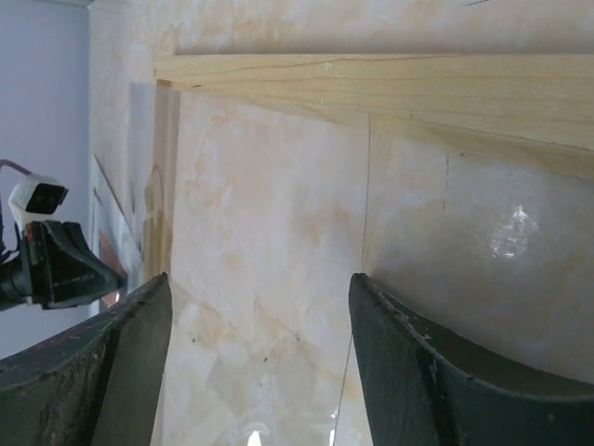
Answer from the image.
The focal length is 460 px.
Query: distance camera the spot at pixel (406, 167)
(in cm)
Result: Its depth is about 13.2 centimeters.
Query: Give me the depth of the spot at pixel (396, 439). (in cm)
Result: About 10.0 centimeters.
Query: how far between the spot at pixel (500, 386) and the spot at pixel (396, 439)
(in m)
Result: About 0.042 meters apart.
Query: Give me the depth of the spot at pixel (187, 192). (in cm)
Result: I'd estimate 29.9 centimeters.
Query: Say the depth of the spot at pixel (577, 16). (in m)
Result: It's about 0.091 meters away.
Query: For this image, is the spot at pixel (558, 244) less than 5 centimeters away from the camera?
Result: No.
